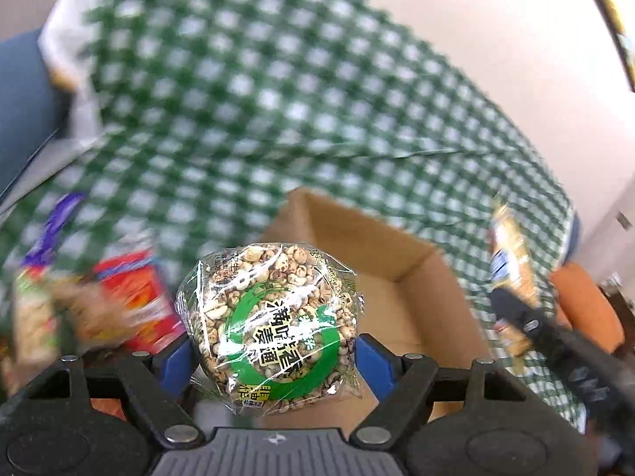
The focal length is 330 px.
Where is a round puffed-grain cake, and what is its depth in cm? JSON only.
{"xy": [270, 318], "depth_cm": 13.1}
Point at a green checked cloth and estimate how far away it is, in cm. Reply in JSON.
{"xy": [265, 98], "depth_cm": 53.0}
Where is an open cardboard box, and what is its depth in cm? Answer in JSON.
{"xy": [411, 283], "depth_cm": 55.2}
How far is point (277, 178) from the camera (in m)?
0.63
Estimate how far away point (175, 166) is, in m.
0.53
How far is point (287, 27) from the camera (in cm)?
48.1
